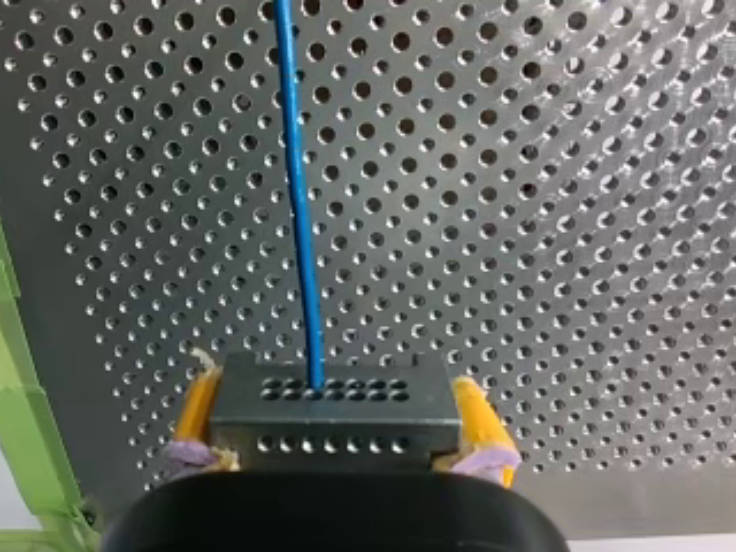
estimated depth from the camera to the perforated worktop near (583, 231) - 375 millimeters
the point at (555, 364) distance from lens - 415 millimeters
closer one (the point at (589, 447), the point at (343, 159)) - the point at (343, 159)
